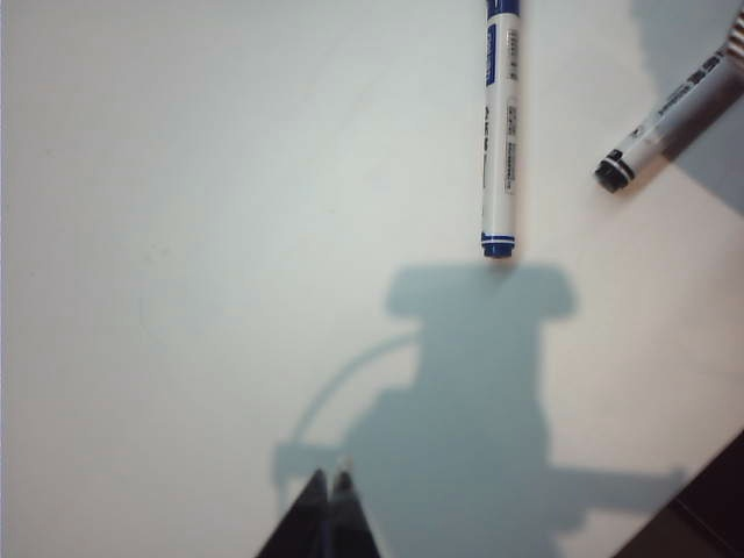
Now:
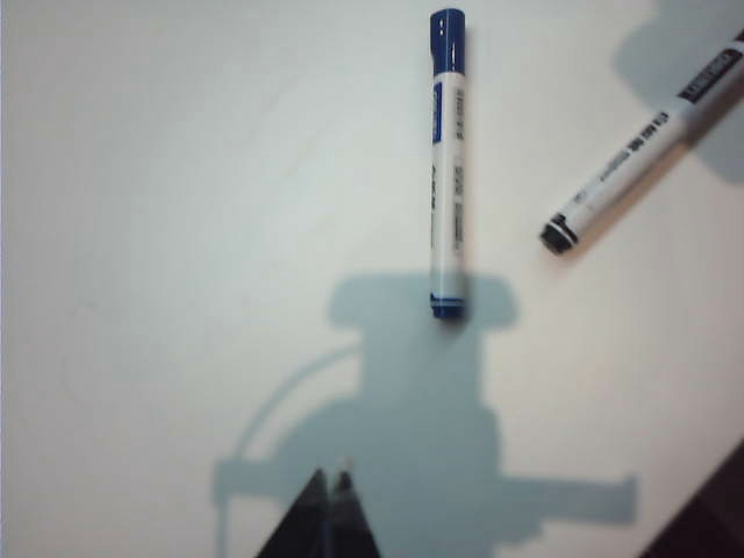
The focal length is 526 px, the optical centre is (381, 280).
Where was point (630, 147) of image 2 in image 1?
[691, 80]
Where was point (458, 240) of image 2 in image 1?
[510, 179]
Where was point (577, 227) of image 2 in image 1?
[634, 162]
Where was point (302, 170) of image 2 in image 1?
[358, 119]
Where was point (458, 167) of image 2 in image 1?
[512, 108]
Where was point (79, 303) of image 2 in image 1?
[154, 251]
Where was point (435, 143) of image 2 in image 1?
[489, 85]
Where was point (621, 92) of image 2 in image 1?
[681, 26]
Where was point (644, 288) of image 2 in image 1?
[703, 225]
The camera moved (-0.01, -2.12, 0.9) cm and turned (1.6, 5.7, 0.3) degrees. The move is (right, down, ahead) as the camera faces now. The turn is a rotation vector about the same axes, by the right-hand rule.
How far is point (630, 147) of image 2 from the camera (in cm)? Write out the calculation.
Same point in image 1: (691, 80)
Lens distortion: small
Without the rotation = (691, 80) rotated by (-1.6, -5.7, -0.3) degrees = (621, 105)
Parallax in y = 105 − 147 = -42 px
Pixels from centre = 105 − 280 = -175 px
Depth = (focal length × move down − pixels from centre × move ahead) / parallax = (526 × (-2.12) − (-175) × 0.9) / (-42) = (-1115.12 − (-157.5)) / (-42) = -957.62 / (-42) = 22.8 cm
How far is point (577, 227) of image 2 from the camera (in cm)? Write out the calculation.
Same point in image 1: (634, 162)
Lens distortion: small
Without the rotation = (634, 162) rotated by (-1.6, -5.7, -0.3) degrees = (571, 181)
Parallax in y = 181 − 227 = -46 px
Pixels from centre = 181 − 280 = -99 px
Depth = (focal length × move down − pixels from centre × move ahead) / parallax = (526 × (-2.12) − (-99) × 0.9) / (-46) = (-1115.12 − (-89.1)) / (-46) = -1026.02 / (-46) = 22.3 cm
